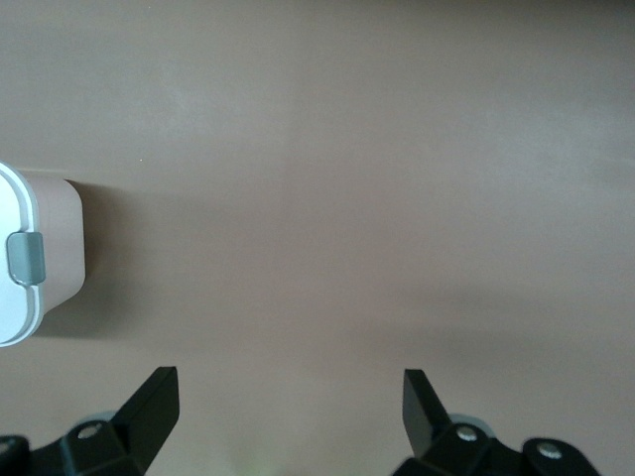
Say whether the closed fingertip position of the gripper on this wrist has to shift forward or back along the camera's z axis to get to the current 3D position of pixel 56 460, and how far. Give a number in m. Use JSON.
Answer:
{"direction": "back", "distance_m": 0.062}

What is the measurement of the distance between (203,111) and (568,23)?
543 millimetres

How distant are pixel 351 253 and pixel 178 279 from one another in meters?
0.282

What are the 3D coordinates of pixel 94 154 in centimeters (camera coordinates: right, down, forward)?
(-34.9, -13.2, 59.0)

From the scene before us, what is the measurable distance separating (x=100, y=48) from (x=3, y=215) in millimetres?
286

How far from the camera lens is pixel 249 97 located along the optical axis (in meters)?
0.571

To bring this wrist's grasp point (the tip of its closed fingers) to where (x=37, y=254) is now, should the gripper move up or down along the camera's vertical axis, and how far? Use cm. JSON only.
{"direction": "up", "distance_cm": 4.2}

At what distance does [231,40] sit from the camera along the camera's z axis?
1.832 ft

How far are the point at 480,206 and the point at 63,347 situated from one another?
72.1cm

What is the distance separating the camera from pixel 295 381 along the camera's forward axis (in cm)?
64.2

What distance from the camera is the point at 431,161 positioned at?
57.9 cm

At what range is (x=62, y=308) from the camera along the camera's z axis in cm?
63.2

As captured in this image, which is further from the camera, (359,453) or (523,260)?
(359,453)

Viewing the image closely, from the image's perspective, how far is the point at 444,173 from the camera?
0.581 meters

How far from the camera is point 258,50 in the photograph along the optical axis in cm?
56.0

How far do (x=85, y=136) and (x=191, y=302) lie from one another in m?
0.306

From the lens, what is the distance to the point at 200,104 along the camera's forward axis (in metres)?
0.574

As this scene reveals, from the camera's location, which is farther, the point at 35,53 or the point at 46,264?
the point at 35,53

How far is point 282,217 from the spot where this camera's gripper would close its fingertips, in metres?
0.447

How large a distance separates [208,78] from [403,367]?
54.7 cm

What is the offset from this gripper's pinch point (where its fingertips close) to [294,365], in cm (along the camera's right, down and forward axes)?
(-3.2, 15.0, 47.4)

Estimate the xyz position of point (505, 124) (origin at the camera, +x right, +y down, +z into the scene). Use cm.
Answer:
(27.6, -17.1, 56.8)

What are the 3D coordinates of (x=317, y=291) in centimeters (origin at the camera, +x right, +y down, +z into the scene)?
(-0.5, 8.2, 61.6)

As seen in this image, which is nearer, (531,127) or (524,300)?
(531,127)

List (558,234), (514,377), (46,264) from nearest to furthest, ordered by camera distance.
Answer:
(46,264) < (558,234) < (514,377)

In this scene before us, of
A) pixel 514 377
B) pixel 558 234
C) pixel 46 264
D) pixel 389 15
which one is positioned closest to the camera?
pixel 46 264

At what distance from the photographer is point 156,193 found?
1.960 ft
